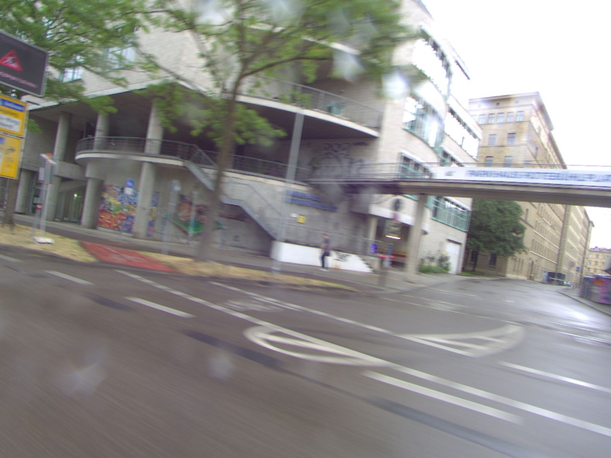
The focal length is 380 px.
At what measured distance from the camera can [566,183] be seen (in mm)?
15874

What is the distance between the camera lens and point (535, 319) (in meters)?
12.7

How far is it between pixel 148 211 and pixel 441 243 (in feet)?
96.7

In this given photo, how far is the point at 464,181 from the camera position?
1829cm

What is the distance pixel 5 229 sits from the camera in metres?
16.0

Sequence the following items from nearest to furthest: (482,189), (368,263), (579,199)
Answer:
(579,199), (482,189), (368,263)

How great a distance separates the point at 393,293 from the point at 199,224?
1342 cm

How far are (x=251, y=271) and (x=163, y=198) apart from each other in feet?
43.4

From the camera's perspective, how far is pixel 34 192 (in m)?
35.9

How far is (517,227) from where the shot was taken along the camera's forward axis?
5163cm

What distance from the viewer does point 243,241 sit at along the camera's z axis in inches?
911

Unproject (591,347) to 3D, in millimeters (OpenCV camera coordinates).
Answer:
(6801, 2709, 8932)

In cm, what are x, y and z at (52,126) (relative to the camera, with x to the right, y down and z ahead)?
(-2397, -930, 3585)

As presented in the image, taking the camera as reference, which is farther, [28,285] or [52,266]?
[52,266]

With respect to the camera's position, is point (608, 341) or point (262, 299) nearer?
point (262, 299)

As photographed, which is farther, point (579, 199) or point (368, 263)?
point (368, 263)

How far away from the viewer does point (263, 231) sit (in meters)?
23.3

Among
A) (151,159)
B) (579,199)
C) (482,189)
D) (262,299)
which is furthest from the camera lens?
(151,159)

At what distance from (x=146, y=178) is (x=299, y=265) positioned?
10.6 m

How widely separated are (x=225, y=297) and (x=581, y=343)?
8794mm

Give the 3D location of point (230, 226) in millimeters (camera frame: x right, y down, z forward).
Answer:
(-4577, -136, 23128)

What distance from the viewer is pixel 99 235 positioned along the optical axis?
858 inches

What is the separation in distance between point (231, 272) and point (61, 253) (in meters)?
5.16
